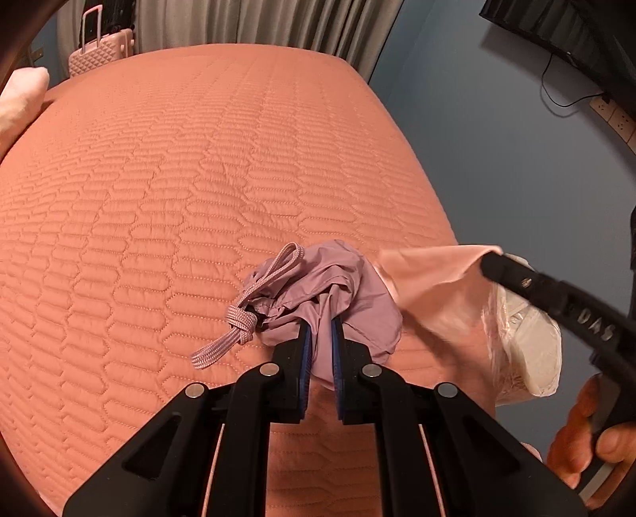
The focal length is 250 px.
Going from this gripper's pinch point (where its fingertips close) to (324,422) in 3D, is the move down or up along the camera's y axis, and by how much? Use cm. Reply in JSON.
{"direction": "down", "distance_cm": 9.8}

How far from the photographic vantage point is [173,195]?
23.7 cm

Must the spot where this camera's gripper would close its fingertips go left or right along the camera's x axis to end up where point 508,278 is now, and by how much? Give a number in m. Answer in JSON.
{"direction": "right", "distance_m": 0.114}

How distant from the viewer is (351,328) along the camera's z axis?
12.6 centimetres

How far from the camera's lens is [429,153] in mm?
1052

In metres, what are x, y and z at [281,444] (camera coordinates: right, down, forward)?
(-0.032, 0.145, 0.150)

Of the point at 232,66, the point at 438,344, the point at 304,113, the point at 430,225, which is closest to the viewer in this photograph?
the point at 438,344

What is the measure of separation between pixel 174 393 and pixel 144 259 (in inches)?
5.11

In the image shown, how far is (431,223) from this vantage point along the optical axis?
1.066 ft

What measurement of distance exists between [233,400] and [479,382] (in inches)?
11.19

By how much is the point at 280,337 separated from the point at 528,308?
0.285m

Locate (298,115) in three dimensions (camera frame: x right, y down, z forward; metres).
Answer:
(-0.042, -0.261, 0.388)

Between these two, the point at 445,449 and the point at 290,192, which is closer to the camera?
the point at 445,449

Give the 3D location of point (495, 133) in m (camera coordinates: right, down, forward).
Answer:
(0.648, -0.470, 0.650)

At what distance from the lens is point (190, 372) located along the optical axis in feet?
0.527

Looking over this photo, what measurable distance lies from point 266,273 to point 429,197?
1.061 feet

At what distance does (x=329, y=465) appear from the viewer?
148 mm

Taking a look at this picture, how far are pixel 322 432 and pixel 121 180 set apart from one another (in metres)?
0.367

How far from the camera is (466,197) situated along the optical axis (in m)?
0.845

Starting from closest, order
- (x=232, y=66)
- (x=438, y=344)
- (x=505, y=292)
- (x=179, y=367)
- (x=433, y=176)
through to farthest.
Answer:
1. (x=179, y=367)
2. (x=438, y=344)
3. (x=505, y=292)
4. (x=232, y=66)
5. (x=433, y=176)

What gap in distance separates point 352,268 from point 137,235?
22.5 centimetres

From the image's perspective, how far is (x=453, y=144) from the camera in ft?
2.894

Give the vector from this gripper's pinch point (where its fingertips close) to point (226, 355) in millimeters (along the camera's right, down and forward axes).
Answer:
(-77, 43, 47)

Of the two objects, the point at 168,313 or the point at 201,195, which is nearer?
the point at 168,313

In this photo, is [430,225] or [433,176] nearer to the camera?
[430,225]

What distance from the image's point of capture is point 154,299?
0.180 m

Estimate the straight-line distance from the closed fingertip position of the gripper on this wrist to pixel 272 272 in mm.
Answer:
38
